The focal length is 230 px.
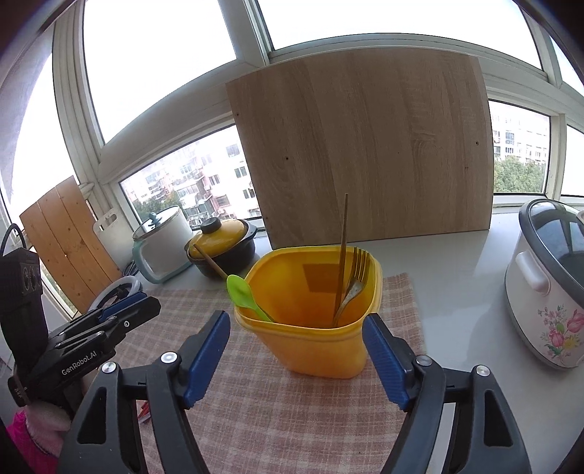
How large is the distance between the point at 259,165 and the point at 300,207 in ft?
0.414

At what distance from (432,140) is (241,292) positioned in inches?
16.97

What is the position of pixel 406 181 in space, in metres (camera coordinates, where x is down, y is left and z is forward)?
(-0.145, -0.226, 0.392)

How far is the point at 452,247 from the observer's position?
388 millimetres

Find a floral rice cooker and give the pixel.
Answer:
(548, 292)

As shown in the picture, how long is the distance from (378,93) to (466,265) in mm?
366

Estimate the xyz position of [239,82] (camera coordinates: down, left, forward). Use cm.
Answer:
(-34.8, 11.1, 34.9)

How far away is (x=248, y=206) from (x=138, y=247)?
335 millimetres

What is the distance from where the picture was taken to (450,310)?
0.928 ft

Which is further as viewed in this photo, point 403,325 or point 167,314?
point 167,314

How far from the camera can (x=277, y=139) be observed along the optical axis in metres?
0.405

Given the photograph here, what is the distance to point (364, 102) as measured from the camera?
33.2cm

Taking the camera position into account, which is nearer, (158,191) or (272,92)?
(272,92)

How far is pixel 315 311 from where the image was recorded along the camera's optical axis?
1.054ft

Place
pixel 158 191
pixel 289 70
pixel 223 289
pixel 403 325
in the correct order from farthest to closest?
pixel 158 191
pixel 223 289
pixel 289 70
pixel 403 325

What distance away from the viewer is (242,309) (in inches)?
8.65

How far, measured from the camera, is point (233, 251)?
0.453m

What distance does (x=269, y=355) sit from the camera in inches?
12.41
